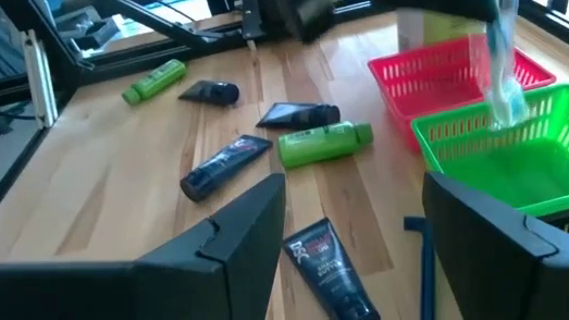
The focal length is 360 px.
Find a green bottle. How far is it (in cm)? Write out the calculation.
Position in the image: (333, 140)
Edges: (280, 153), (372, 132)
Size in pixels = √((372 − 280)² + (153 − 132)²) = 94 px
Physical size ≈ 9.5 cm
Depth = focal length × physical size ÷ size in pixels = 360 × 9.5 ÷ 94 = 36.4 cm
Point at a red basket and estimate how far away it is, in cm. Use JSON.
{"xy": [427, 75], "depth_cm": 41.1}
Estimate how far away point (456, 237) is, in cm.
8.5
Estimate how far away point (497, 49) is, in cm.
21.7
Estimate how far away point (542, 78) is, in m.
0.33
